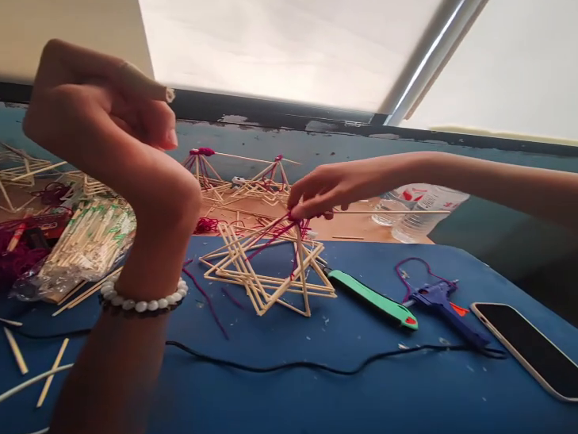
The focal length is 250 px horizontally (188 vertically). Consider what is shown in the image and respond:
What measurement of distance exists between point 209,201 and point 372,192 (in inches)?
15.89

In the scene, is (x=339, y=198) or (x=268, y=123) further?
(x=268, y=123)

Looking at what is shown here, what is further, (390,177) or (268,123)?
(268,123)

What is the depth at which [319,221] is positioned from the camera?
24.80 inches

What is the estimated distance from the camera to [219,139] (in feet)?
1.989

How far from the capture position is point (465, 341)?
42.1 centimetres

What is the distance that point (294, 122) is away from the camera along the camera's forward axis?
619 mm

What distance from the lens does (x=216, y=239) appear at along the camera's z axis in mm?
468

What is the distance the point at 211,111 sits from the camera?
54.4 cm

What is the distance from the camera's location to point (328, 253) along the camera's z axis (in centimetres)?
52.1

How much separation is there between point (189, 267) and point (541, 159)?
123.5 centimetres

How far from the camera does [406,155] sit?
0.253 meters

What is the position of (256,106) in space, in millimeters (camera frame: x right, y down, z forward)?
(-76, -342, 564)

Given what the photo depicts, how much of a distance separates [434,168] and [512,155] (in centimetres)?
98.4

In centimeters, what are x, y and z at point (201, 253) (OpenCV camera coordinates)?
(-15.4, 8.5, 43.0)

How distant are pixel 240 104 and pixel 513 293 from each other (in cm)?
74.4

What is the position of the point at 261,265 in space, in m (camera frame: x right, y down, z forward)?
(-0.069, 0.150, 0.599)

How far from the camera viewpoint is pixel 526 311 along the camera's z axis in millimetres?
516

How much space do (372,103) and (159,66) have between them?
1.658 feet

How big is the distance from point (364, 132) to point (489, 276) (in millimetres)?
510
